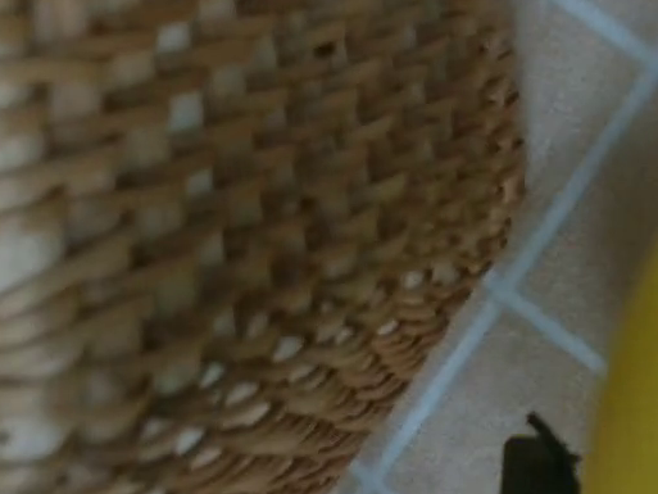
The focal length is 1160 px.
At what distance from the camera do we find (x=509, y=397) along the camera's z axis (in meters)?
0.20

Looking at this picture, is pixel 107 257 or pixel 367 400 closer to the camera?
pixel 107 257

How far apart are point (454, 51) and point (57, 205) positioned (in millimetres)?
76

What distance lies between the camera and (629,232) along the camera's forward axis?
0.18 metres

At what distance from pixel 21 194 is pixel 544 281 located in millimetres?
121

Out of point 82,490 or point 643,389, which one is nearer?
point 82,490

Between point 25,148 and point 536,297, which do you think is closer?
point 25,148

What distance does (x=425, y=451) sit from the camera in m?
0.21

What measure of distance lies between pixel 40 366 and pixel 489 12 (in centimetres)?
9.7

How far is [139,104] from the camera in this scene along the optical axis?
95mm

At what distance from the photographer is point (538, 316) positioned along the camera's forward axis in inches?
7.54

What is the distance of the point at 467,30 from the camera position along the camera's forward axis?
15.4 centimetres

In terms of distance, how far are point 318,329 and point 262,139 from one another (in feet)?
0.08

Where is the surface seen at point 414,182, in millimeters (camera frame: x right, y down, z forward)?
(10, -8, 139)

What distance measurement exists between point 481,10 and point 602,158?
37mm

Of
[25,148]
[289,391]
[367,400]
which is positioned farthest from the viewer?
[367,400]

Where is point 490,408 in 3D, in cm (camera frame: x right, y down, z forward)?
(2.8, 2.8, 19.9)

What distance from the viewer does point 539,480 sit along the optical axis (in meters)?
0.10

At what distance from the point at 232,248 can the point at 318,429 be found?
0.06 metres

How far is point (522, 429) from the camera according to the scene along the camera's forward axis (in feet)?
0.65

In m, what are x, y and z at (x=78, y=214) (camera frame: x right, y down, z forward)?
(-0.019, -0.002, 0.088)

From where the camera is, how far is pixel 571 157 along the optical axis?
0.18 m

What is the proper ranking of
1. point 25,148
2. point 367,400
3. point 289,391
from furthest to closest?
1. point 367,400
2. point 289,391
3. point 25,148
